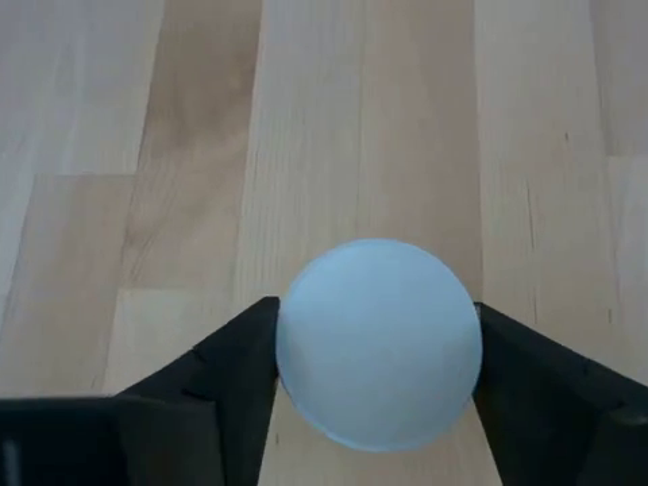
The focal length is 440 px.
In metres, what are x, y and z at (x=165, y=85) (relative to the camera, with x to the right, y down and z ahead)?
(-0.071, -0.070, 0.197)

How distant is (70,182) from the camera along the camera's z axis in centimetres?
19.2

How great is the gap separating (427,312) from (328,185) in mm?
92

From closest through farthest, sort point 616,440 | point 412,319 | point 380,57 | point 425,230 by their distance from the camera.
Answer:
point 616,440 → point 412,319 → point 425,230 → point 380,57

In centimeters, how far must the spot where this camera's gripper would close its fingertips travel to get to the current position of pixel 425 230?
6.6

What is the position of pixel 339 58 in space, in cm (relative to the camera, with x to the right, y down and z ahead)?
(0.7, -7.9, 18.8)

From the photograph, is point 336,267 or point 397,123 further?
point 397,123

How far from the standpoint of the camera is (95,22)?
0.212 m

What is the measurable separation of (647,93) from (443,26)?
0.085 meters

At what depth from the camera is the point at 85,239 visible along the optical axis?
7.25 inches

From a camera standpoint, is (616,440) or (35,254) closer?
(616,440)

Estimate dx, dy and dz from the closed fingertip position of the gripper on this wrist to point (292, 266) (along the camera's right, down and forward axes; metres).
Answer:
(-0.026, -0.011, 0.060)

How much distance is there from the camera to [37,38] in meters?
0.214

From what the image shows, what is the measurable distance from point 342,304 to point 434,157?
9.7 cm

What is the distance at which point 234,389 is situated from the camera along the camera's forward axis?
0.209 feet

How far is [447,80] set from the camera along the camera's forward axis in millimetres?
178

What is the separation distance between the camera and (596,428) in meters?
0.055

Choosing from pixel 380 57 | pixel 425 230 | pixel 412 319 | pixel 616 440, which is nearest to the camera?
pixel 616 440

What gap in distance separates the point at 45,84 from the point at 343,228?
0.158 m

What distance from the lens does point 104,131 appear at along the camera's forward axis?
19.6 cm

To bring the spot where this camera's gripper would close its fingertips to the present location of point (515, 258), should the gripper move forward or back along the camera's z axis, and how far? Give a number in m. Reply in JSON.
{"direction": "forward", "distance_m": 0.048}

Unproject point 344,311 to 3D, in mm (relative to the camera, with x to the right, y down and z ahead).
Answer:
(5, 15, 96)

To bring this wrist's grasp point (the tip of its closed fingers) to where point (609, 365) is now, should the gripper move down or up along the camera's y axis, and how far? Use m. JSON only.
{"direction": "down", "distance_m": 0.022}

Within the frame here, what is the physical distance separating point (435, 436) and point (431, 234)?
8.8 centimetres

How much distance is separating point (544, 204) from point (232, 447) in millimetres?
143

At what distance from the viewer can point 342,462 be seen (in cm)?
15.0

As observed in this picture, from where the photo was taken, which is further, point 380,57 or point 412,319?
point 380,57
